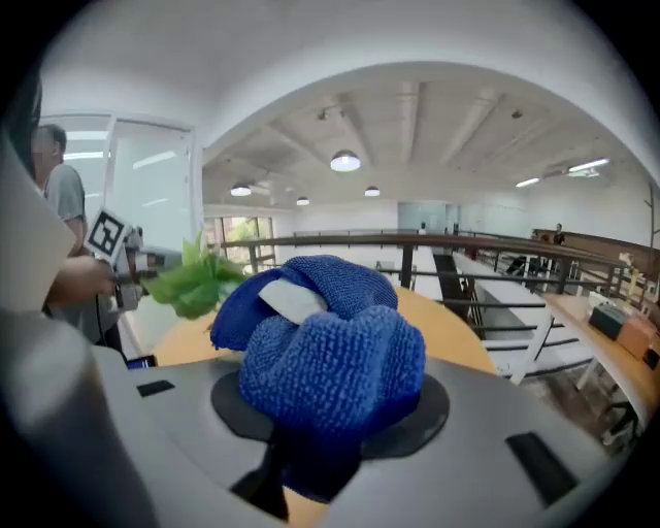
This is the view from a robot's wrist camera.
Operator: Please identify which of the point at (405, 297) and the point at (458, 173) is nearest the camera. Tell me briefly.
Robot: The point at (405, 297), by the look of it.
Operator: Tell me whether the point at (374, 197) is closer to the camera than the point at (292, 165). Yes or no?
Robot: no
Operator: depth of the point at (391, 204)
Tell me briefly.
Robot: The depth is 5.79 m.
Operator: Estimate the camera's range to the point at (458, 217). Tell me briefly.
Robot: It's 5.23 m away.
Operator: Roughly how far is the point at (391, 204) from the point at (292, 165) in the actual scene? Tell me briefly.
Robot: About 3.99 m apart.
